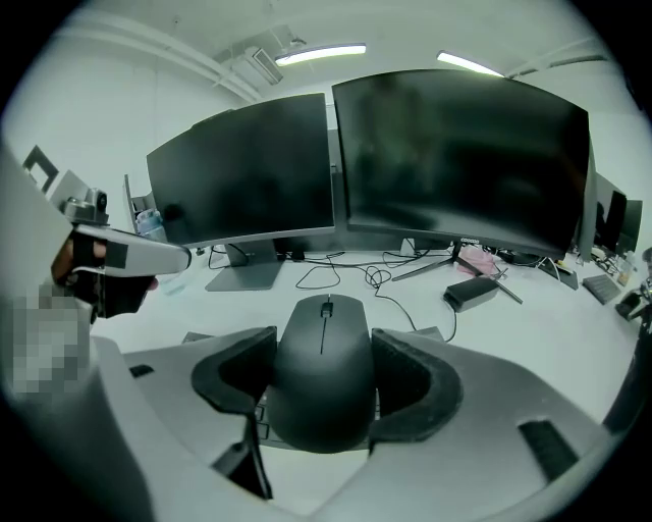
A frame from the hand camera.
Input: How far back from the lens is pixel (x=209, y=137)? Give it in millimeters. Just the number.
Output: 254
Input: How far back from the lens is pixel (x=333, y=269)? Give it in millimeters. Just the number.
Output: 420
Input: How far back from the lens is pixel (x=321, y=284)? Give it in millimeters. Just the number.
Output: 366
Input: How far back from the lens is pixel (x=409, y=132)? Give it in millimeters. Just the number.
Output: 234
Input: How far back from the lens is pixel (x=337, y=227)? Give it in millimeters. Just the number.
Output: 472
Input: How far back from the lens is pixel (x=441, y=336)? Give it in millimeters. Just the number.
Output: 178
